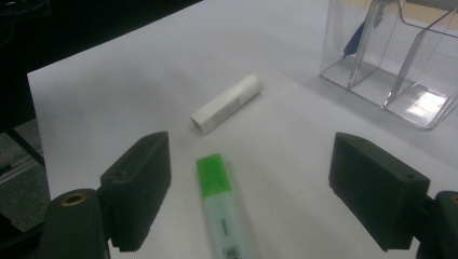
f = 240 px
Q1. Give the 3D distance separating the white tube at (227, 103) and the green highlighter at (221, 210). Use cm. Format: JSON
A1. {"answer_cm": 11.5}

